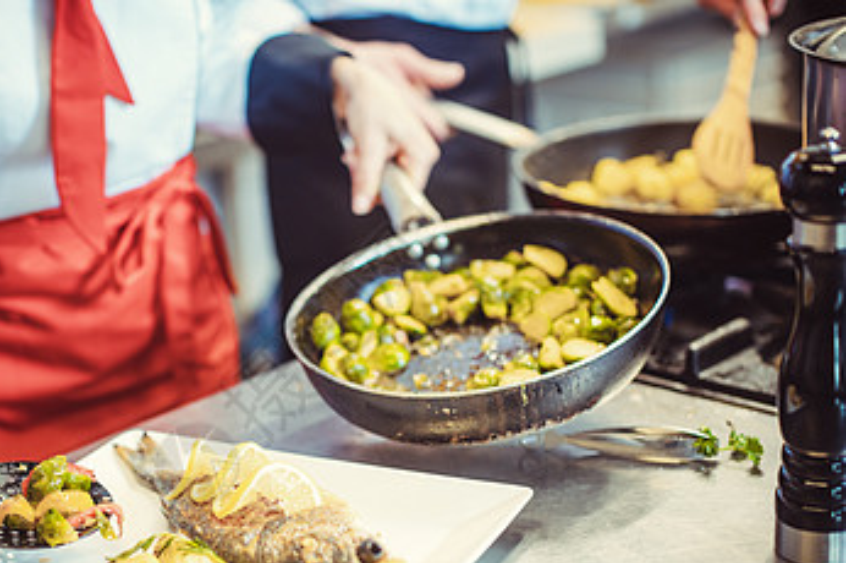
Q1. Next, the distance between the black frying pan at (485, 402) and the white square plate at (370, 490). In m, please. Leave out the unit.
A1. 0.10

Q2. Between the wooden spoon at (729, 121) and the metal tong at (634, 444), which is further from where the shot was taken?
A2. wooden spoon

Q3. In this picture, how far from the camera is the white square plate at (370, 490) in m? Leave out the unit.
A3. 1.38

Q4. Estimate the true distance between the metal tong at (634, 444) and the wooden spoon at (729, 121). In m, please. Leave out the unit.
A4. 0.44

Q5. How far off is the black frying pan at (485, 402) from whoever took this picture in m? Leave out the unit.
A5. 1.36

